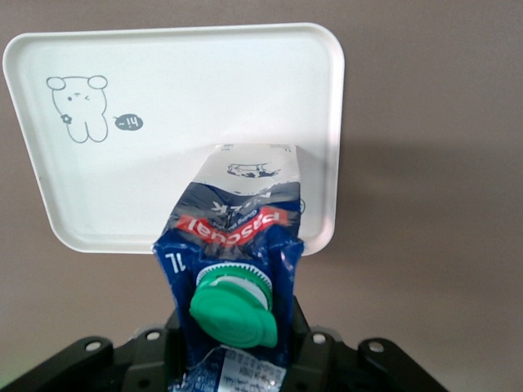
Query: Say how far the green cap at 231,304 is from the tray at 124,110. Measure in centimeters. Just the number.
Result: 25.7
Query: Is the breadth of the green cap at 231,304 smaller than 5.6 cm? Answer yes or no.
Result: yes
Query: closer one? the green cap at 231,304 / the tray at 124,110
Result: green cap
